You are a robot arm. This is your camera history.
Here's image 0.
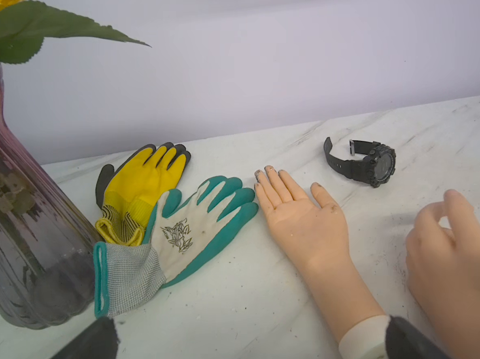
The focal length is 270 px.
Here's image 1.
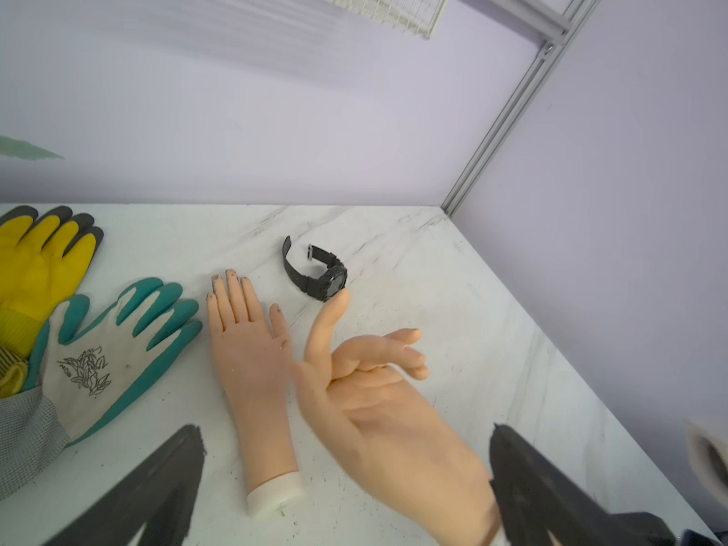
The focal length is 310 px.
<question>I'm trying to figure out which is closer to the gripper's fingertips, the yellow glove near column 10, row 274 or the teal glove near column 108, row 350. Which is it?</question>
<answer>the teal glove</answer>
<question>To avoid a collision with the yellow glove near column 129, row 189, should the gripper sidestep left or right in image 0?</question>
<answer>right</answer>
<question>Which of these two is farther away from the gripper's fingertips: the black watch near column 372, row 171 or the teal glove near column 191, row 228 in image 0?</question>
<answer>the black watch</answer>
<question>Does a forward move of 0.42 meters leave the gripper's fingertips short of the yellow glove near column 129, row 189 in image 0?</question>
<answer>no</answer>
